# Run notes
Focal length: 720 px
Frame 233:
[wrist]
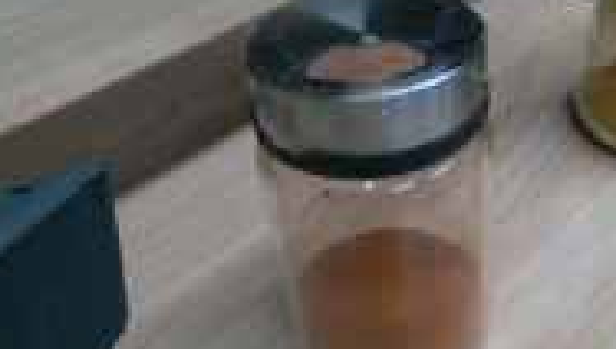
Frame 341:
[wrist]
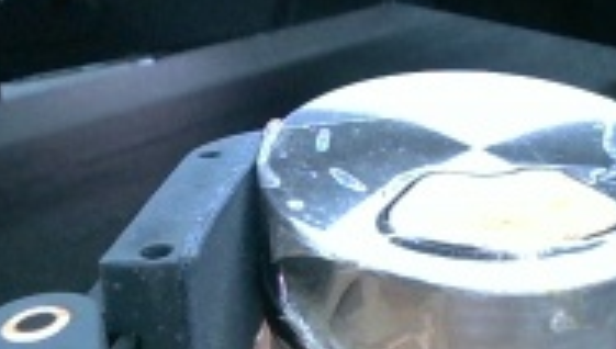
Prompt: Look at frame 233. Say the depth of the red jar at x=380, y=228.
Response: Around 171 millimeters

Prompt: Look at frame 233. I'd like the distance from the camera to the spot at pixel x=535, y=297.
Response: Around 238 millimeters

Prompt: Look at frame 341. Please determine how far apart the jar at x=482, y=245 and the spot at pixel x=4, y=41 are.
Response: Around 802 millimeters

